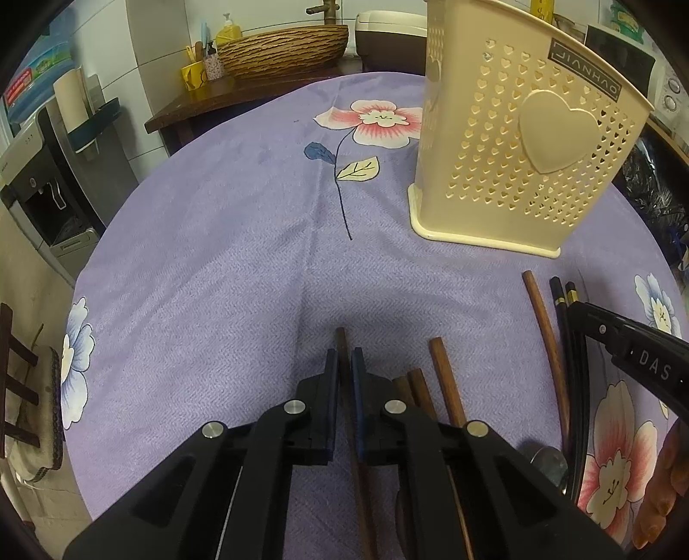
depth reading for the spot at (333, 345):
0.130 meters
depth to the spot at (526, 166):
0.107 meters
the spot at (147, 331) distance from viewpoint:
0.132 meters
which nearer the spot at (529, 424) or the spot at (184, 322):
the spot at (529, 424)
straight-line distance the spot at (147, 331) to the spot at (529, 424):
0.233 meters
